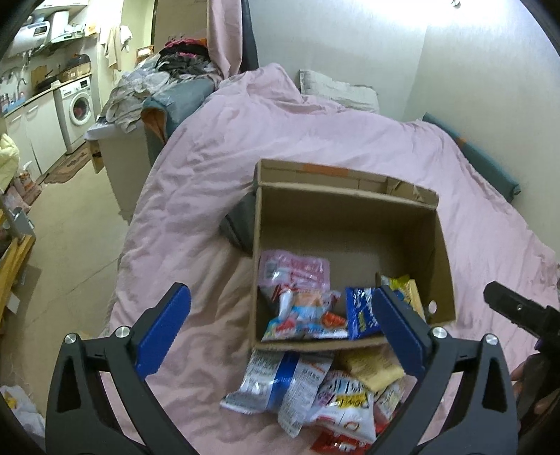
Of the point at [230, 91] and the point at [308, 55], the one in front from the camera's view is the point at [230, 91].
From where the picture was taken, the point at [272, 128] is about 709 mm away.
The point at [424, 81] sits 1163 mm from the camera.
